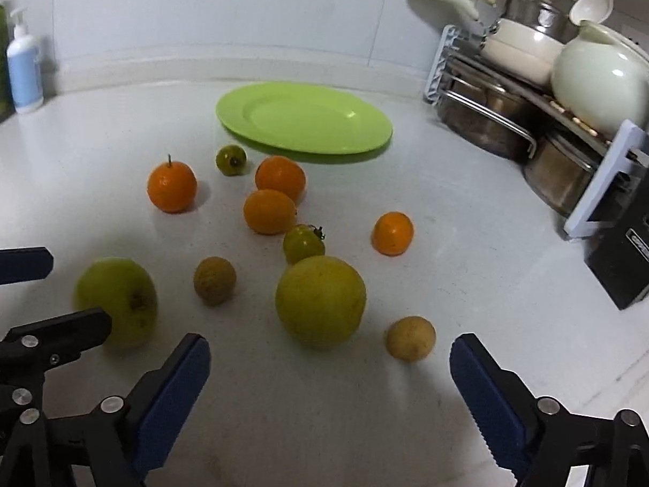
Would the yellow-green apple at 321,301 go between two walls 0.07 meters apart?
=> Yes
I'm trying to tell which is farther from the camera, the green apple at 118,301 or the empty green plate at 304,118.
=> empty green plate
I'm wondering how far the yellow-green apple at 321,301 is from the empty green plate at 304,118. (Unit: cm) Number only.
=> 31.4
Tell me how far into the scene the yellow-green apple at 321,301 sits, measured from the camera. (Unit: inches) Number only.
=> 6.3
